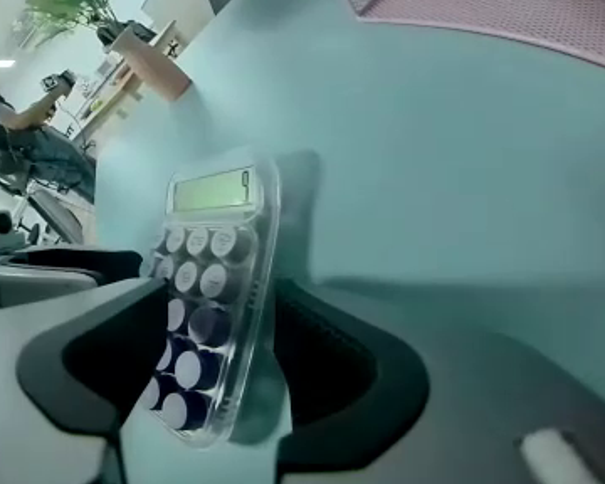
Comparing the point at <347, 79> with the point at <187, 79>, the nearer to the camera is the point at <347, 79>.
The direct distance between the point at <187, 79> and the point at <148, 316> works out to 370 millimeters.
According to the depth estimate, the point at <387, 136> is 133 millimeters from the camera.
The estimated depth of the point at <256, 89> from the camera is 210 millimeters.
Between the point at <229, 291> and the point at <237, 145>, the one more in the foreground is the point at <229, 291>.
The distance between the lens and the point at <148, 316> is 81 millimeters.
